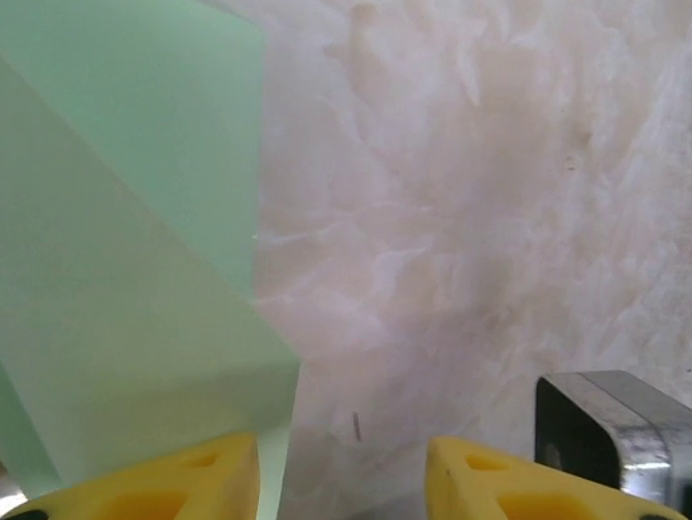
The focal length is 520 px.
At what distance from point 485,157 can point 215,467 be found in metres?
0.133

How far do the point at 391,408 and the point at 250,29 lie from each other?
0.112 m

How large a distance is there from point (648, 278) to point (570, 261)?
0.364ft

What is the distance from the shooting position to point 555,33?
19.0 centimetres

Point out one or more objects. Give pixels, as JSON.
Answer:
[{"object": "green paper", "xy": [97, 212]}]

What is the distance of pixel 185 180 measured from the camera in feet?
0.324

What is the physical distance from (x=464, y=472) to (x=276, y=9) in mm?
96

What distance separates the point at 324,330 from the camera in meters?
0.136

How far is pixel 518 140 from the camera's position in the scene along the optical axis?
18.4 cm

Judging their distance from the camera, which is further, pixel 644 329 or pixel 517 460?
pixel 644 329

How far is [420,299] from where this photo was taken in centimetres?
16.1

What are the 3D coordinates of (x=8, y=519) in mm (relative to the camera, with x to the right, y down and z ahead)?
(-41, 31, 62)

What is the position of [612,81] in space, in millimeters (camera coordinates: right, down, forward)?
(116, -78, 229)

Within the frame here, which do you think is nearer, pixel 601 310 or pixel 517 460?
pixel 517 460

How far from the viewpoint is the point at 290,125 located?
11.8cm

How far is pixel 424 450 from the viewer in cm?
17.6

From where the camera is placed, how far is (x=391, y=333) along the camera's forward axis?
0.154 metres
